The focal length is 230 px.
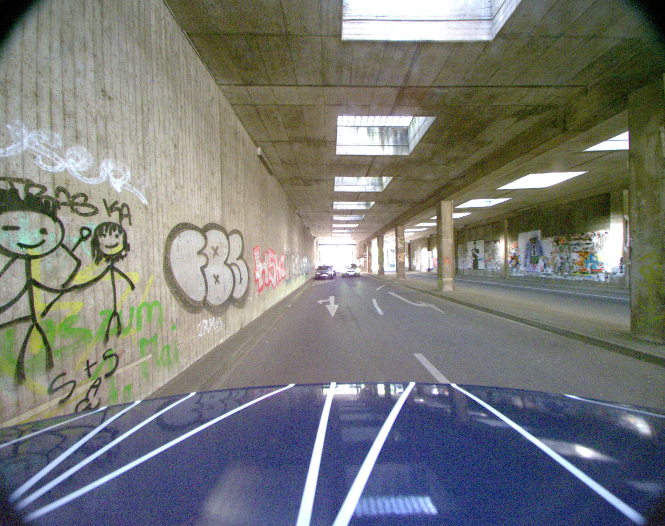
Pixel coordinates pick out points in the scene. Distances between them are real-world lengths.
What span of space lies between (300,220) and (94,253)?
47.9ft

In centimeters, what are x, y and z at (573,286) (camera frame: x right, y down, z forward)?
(1302, 113, 1271)

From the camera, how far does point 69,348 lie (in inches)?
74.5

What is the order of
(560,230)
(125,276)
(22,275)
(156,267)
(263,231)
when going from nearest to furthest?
(22,275)
(125,276)
(156,267)
(263,231)
(560,230)

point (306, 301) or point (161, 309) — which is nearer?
point (161, 309)

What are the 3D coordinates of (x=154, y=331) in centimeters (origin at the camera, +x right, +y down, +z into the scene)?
(-215, 78, 280)

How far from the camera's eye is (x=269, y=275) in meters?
7.94

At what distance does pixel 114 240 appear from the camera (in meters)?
2.32

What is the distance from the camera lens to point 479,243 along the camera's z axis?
21167 mm

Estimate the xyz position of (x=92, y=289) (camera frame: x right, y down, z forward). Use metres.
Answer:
(-2.16, 0.22, 2.10)

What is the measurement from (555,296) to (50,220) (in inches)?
580

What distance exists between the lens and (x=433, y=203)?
36.8 ft

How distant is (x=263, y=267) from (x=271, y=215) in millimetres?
2254

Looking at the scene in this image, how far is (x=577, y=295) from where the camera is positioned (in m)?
10.5

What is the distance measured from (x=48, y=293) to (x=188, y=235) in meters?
1.90

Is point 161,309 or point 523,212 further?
point 523,212

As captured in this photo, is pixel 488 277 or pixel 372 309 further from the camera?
pixel 488 277

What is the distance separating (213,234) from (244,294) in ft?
6.48

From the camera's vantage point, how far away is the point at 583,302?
862cm

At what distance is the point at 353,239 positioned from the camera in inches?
1308

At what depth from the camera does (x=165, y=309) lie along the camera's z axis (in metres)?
3.00

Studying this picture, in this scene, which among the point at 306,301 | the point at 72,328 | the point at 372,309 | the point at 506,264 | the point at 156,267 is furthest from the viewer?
the point at 506,264

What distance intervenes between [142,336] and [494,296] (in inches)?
480
